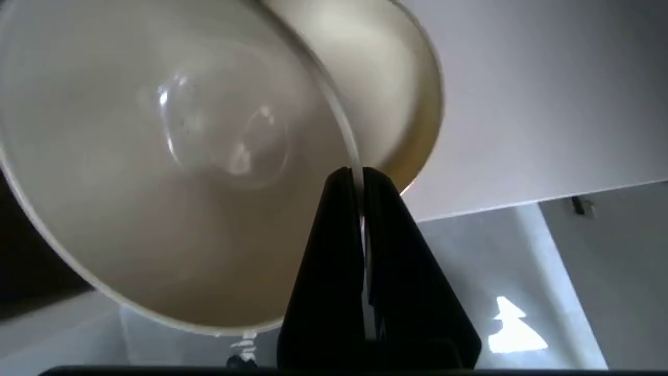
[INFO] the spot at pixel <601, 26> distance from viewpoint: 0.22 m
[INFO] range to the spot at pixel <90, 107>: 0.18 m
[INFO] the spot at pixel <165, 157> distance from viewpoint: 0.20 m
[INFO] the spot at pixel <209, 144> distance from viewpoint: 0.20 m
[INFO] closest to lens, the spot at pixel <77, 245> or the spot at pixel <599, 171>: the spot at pixel <77, 245>
